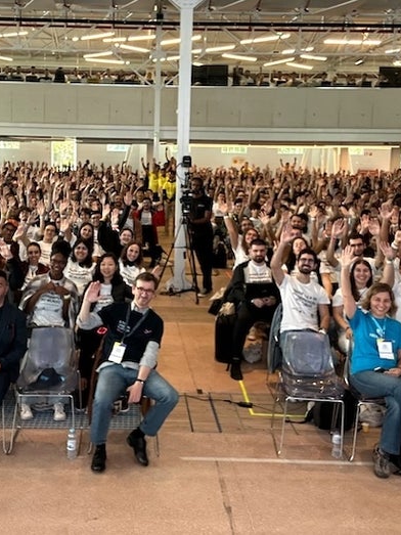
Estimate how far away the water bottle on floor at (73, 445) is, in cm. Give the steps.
Opposite edges: (73, 427), (71, 459)
Physical span ~ 22.6 cm
Apparent span = sqrt((73 - 71)**2 + (459 - 427)**2) = 32 px
Focal length ~ 610 px
Depth = focal length * physical span / apparent span = 610 * 22.6 / 32 = 430.8 cm
